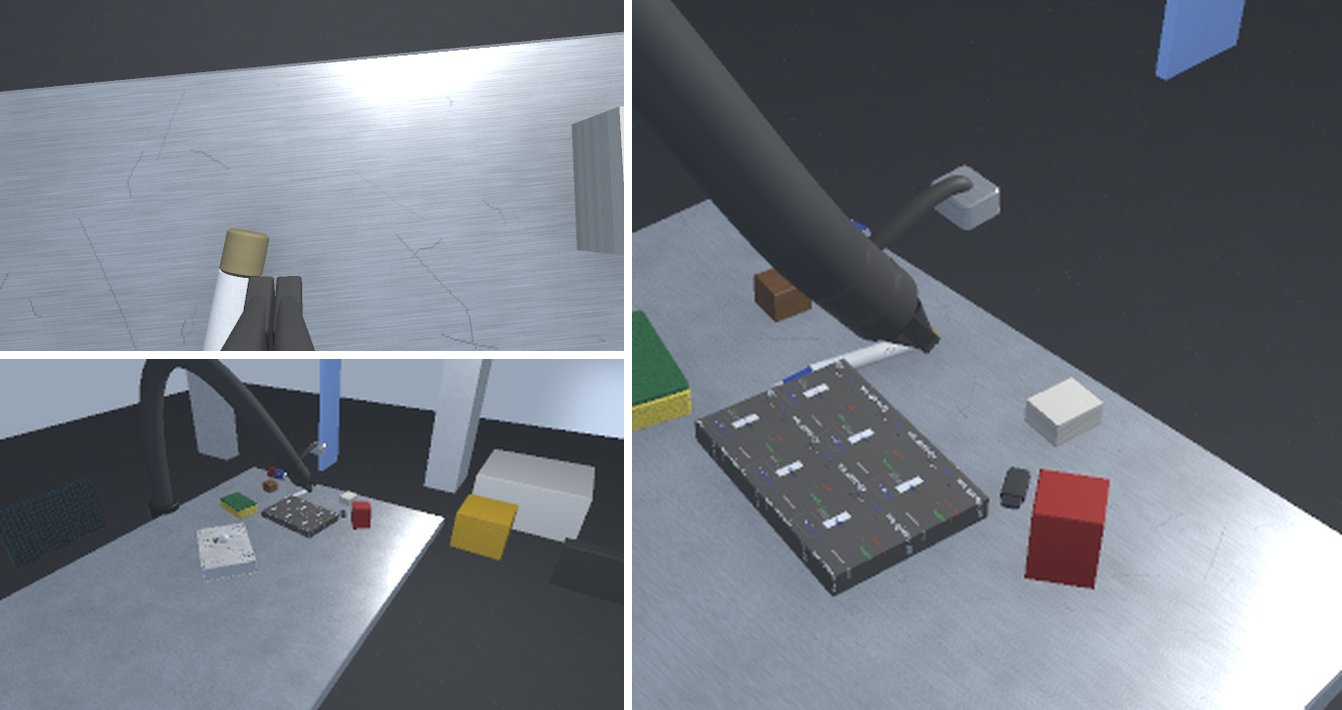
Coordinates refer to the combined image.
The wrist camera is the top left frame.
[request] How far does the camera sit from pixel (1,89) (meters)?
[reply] 1.046 m from the camera.
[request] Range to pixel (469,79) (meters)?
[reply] Close to 0.142 m.
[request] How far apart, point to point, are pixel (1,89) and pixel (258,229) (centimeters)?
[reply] Just about 126.8 cm.
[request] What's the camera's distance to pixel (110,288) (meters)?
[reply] Approximately 0.135 m.
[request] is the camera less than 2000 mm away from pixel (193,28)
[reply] yep
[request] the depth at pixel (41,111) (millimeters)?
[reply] Roughly 143 mm.
